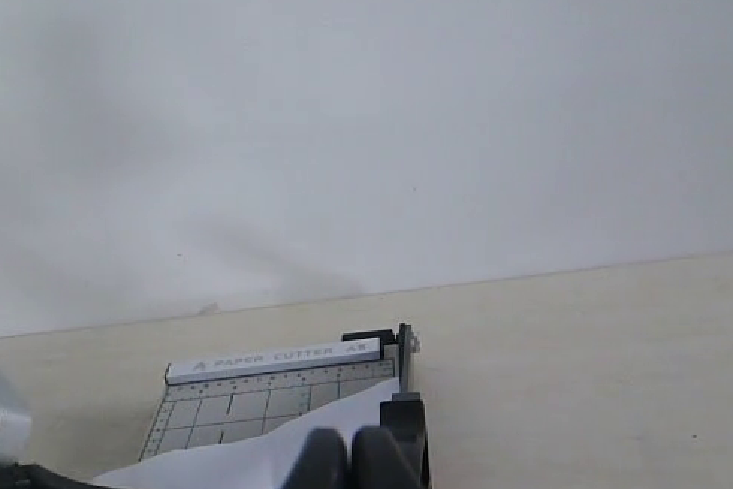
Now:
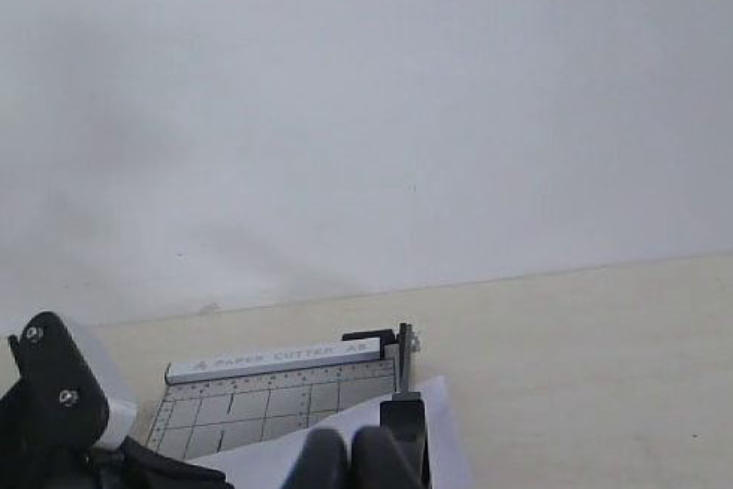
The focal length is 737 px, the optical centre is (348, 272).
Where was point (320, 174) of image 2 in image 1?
[320, 174]
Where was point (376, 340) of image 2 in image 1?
[376, 340]
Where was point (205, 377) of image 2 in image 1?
[205, 378]
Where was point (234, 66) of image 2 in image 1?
[233, 67]
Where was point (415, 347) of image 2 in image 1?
[414, 348]
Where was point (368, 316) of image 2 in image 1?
[369, 316]
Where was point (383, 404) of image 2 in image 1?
[383, 404]
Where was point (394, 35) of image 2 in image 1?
[393, 35]
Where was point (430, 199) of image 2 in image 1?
[429, 199]
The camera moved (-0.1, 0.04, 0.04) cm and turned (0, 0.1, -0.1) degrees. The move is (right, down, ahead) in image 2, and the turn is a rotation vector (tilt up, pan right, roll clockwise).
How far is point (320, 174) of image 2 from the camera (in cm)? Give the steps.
Match in image 1: (320, 174)
Lens distortion: small
Corrected for the turn = (320, 174) rotated by (0, -0.1, 0.1) degrees = (319, 174)
Disparity in x = 319 - 320 = -1 px, too small to triangulate
Depth: about 63.4 cm
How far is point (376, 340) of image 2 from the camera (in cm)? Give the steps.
Match in image 1: (376, 340)
Lens distortion: small
Corrected for the turn = (376, 340) rotated by (0, -0.1, 0.1) degrees = (375, 340)
Disparity in x = 375 - 376 = -1 px, too small to triangulate
Depth: about 54.6 cm
